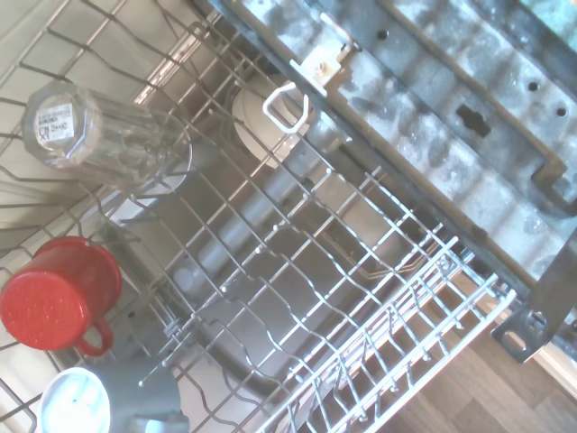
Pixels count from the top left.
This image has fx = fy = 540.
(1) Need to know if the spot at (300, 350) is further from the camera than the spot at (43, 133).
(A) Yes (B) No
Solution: A
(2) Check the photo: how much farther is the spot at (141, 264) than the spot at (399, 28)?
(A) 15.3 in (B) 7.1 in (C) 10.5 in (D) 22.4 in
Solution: C
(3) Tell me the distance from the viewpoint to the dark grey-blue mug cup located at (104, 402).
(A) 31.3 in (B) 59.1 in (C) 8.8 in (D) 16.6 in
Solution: D
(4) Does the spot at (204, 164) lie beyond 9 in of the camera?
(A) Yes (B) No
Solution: A
